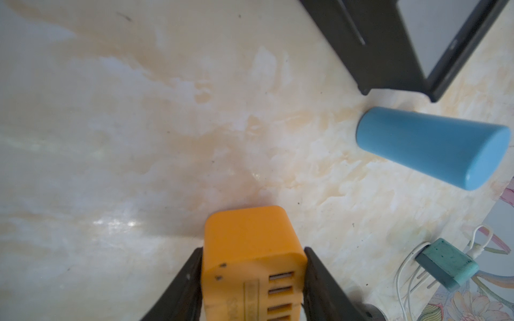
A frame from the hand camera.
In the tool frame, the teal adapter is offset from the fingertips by 24.9 cm right, 13.5 cm down and 9.0 cm forward.
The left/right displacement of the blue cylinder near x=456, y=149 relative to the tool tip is 9.0 cm right.
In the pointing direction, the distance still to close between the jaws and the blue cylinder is 1.0 cm.
